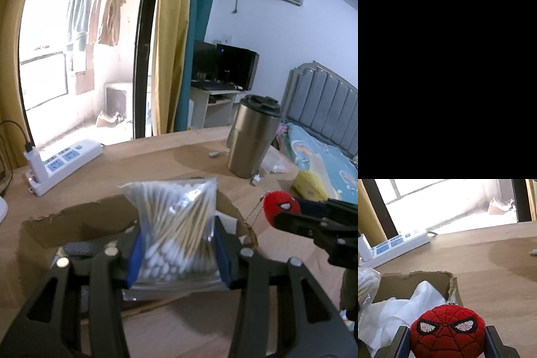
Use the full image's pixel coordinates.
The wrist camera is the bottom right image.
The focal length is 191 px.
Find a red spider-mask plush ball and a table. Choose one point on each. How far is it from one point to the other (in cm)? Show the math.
Red spider-mask plush ball: pixel (447, 341), depth ≈ 10.7 cm
Table: pixel (526, 325), depth ≈ 22.0 cm
Difference in the image plane ≈ 10.3 cm
Depth difference = 22.0 - 10.7 = 11.3 cm
Distance = √(difference in the image plane² + depth difference²) = √(10.3² + 11.3²) = 15.3 cm
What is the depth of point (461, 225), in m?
2.286
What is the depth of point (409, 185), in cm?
211.5
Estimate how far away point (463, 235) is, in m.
0.451
